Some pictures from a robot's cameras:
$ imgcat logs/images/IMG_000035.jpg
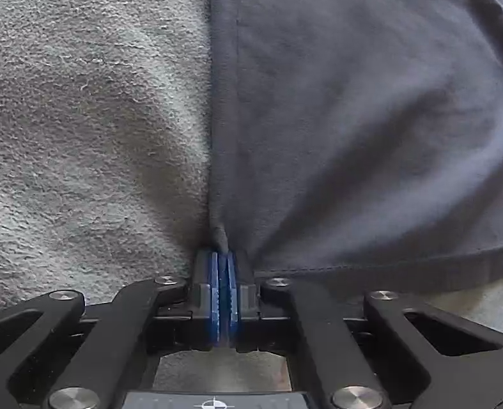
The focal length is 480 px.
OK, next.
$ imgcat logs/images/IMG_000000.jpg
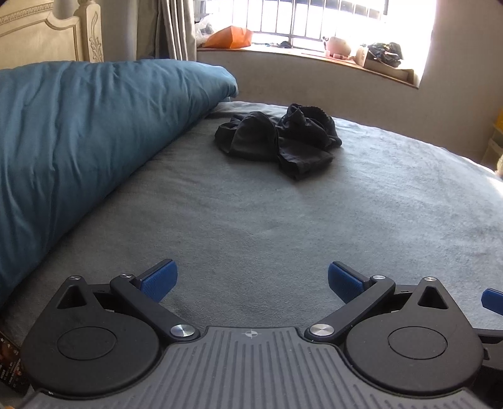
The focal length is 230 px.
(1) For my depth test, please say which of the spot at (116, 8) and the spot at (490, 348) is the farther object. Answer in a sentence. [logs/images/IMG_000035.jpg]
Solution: Ranking the spot at (116, 8) and the spot at (490, 348) by depth, the farther comes out as the spot at (116, 8).
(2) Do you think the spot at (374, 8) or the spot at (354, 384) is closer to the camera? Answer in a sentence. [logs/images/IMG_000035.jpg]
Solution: Between the spot at (354, 384) and the spot at (374, 8), the nearer to the camera turns out to be the spot at (354, 384).
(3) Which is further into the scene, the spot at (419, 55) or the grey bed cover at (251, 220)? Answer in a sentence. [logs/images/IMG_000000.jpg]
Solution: Of the spot at (419, 55) and the grey bed cover at (251, 220), the more distant from the viewpoint is the spot at (419, 55).
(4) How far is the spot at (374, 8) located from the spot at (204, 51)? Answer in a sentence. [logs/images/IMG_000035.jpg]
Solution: As the crow flies, the spot at (374, 8) to the spot at (204, 51) is 0.104 meters.
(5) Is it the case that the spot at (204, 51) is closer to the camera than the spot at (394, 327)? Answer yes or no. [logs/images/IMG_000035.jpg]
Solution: No
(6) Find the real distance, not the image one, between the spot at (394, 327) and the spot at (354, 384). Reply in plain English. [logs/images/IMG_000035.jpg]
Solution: Straight-line distance, the spot at (394, 327) to the spot at (354, 384): 0.018 meters.
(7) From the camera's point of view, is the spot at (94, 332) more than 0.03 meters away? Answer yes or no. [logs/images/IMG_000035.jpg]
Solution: Yes
